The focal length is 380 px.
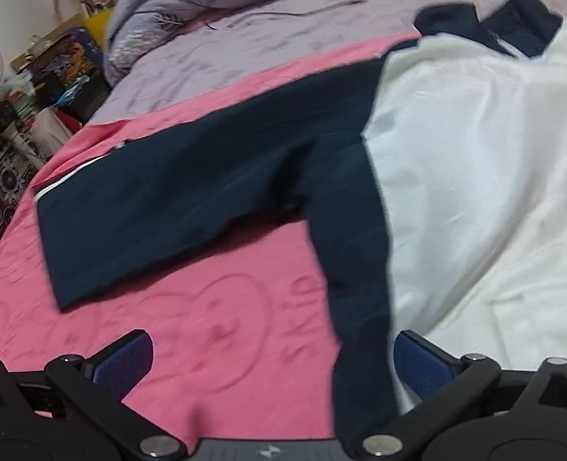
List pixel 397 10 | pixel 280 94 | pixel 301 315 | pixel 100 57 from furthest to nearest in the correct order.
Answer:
1. pixel 100 57
2. pixel 397 10
3. pixel 280 94
4. pixel 301 315

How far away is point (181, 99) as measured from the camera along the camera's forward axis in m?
0.532

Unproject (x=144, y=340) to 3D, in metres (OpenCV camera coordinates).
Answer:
(-0.049, 0.039, 0.124)

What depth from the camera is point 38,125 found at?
54.12 inches

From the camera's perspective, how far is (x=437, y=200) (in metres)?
0.192

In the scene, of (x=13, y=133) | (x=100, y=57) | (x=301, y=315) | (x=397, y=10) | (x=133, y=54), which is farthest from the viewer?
(x=100, y=57)

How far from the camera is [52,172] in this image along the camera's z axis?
479 mm

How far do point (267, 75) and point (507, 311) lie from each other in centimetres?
41.5

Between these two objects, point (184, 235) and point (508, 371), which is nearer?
point (508, 371)

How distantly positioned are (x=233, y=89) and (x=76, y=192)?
0.801 feet

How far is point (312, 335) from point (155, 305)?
11.2 cm

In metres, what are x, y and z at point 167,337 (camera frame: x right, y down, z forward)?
(-0.068, 0.063, 0.210)

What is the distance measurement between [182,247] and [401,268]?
147 mm

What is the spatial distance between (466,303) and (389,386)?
48 millimetres

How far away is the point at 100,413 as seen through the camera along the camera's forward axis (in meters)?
0.066

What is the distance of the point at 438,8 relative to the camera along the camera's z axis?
347 millimetres

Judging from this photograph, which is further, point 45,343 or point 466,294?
point 45,343

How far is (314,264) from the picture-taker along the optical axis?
0.213 metres

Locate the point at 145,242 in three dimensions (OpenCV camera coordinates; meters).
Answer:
(-0.104, 0.008, 0.271)

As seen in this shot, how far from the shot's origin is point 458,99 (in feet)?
0.839

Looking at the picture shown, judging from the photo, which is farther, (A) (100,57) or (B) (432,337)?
(A) (100,57)

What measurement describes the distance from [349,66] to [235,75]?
0.256 m

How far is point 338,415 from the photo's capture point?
0.444ft
